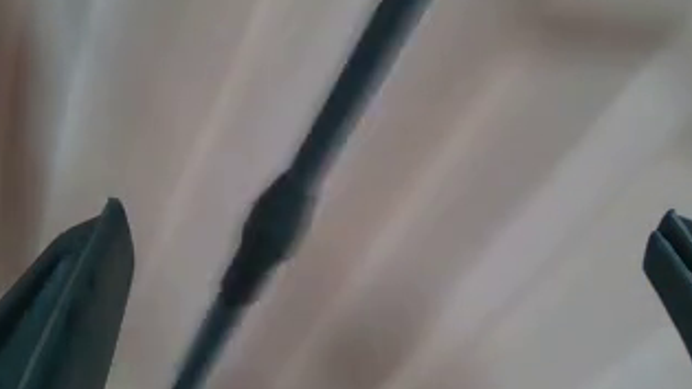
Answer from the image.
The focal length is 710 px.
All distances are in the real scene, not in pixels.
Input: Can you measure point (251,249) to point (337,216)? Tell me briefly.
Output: Close to 27cm.
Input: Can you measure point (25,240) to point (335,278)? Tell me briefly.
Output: Close to 34cm.
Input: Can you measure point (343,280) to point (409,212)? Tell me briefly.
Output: Close to 12cm.
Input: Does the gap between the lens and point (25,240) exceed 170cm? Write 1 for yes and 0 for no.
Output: 0
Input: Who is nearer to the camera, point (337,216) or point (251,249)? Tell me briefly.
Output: Pretty sure it's point (251,249).
